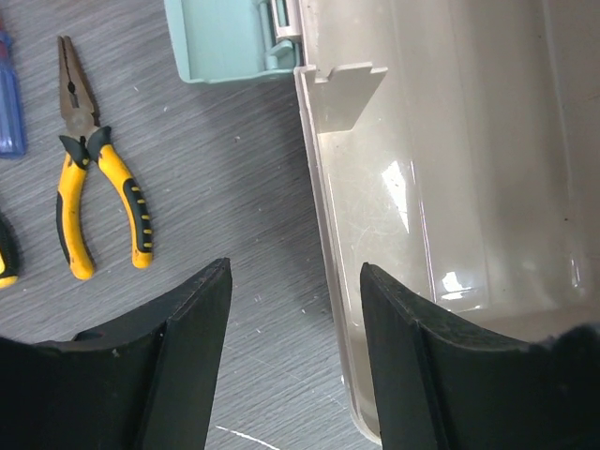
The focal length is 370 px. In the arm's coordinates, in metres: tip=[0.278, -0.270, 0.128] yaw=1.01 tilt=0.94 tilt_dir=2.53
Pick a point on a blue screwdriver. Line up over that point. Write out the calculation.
Blue screwdriver: at (13, 142)
Going straight down, the gripper lands at: (284, 258)
Error right in the image: about -0.181 m
Error up in the image: about 0.073 m
Image right, in the arm's axes = (cos(yaw), sin(yaw)) = (cos(1.01), sin(1.01)) = (0.532, 0.847)
Image up, in the arm's axes = (-sin(yaw), cos(yaw)) = (-0.847, 0.532)
Move = error right * image right + error up * image up = -0.181 * (0.532, 0.847) + 0.073 * (-0.847, 0.532) = (-0.158, -0.114) m
Goal = tip + move = (0.278, -0.270) + (-0.158, -0.114) = (0.120, -0.384) m
Distance to move = sqrt((-0.158)^2 + (-0.114)^2) = 0.195 m
Lined up before moving (within 0.02 m)? 0.195 >= 0.02, so no
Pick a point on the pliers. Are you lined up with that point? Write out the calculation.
Pliers: at (86, 141)
Going straight down, the gripper lands at: (284, 258)
Error right in the image: about -0.133 m
Error up in the image: about 0.076 m
Image right, in the arm's axes = (cos(yaw), sin(yaw)) = (cos(1.01), sin(1.01)) = (0.532, 0.847)
Image up, in the arm's axes = (-sin(yaw), cos(yaw)) = (-0.847, 0.532)
Move = error right * image right + error up * image up = -0.133 * (0.532, 0.847) + 0.076 * (-0.847, 0.532) = (-0.135, -0.072) m
Goal = tip + move = (0.278, -0.270) + (-0.135, -0.072) = (0.143, -0.342) m
Distance to move = sqrt((-0.135)^2 + (-0.072)^2) = 0.153 m
Lined up (within 0.02 m)? 0.153 >= 0.02, so no
